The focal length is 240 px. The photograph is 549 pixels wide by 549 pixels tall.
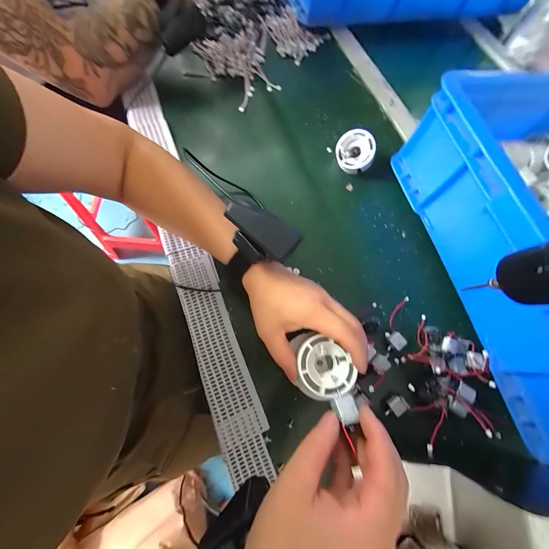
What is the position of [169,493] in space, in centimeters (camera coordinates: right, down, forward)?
(-31.6, 66.2, 73.6)

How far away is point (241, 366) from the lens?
0.29 metres

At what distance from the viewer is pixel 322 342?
0.742 ft

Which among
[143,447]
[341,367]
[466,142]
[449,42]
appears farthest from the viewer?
[449,42]

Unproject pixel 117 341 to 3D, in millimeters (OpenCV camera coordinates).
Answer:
(-128, 55, 199)

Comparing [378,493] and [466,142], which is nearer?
[378,493]

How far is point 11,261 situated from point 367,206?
1.258 ft

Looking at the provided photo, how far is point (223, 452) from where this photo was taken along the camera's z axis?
263 millimetres

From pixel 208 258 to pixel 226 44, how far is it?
0.42m

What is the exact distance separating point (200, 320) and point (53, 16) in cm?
43.7

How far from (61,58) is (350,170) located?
432mm

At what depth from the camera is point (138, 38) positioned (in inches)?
13.78

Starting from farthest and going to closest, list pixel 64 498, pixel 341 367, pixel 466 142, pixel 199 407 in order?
pixel 199 407 > pixel 466 142 > pixel 341 367 > pixel 64 498

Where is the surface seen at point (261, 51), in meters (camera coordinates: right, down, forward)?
(-0.024, -0.415, 0.453)

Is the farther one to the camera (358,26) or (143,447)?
(358,26)

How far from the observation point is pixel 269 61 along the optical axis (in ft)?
1.52

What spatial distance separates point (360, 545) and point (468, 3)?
0.94 meters

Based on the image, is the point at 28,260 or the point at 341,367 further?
the point at 341,367

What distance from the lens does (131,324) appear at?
21.8 centimetres

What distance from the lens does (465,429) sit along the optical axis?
28.4cm

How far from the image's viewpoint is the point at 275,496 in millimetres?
150

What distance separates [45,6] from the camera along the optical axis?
0.31 metres

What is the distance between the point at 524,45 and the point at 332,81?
0.40 metres
